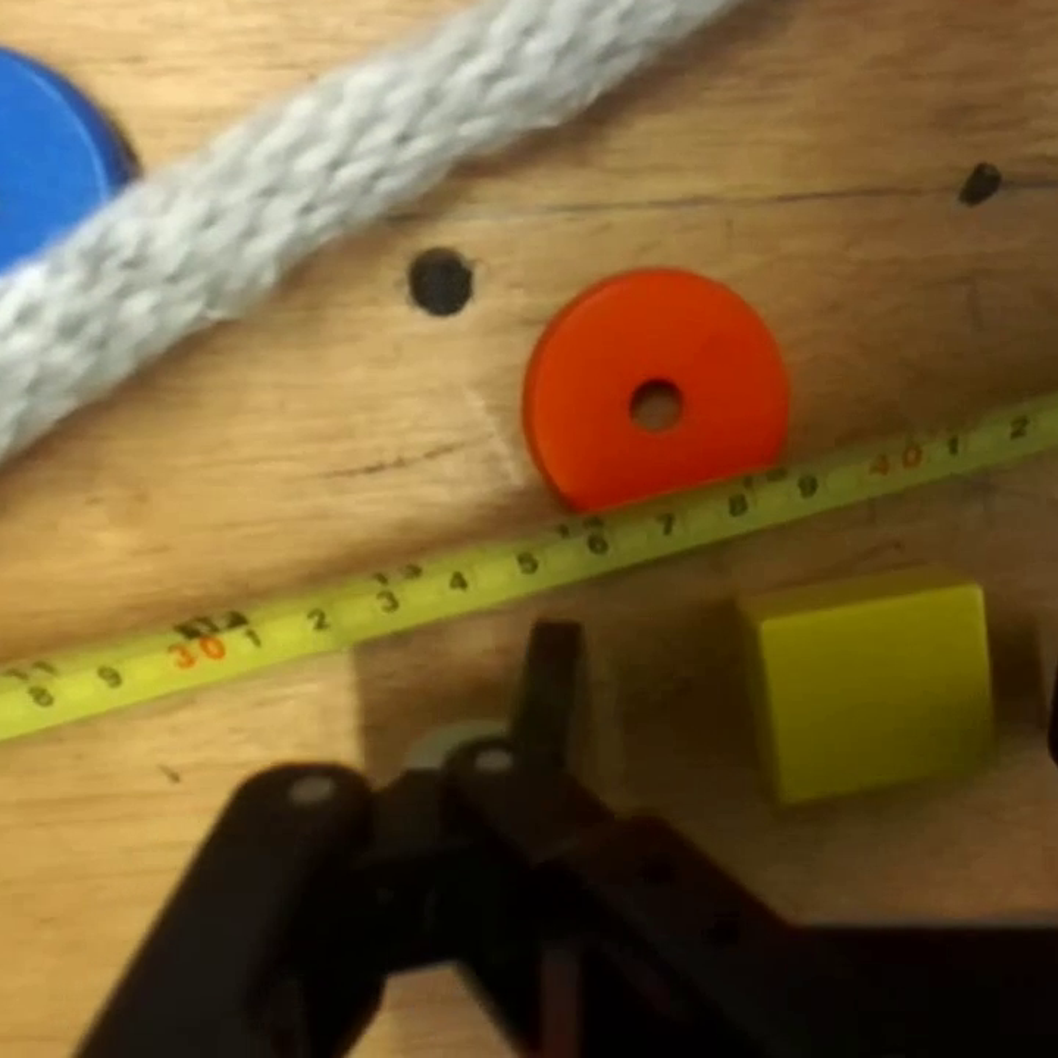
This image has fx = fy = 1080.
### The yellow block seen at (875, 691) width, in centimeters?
3.3 cm

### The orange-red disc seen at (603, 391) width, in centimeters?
3.6 cm

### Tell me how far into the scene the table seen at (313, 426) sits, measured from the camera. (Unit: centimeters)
15.4 cm

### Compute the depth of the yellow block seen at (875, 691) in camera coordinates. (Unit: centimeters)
14.8 cm

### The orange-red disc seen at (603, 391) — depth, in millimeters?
144 mm

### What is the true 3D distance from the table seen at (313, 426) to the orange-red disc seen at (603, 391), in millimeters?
43 mm

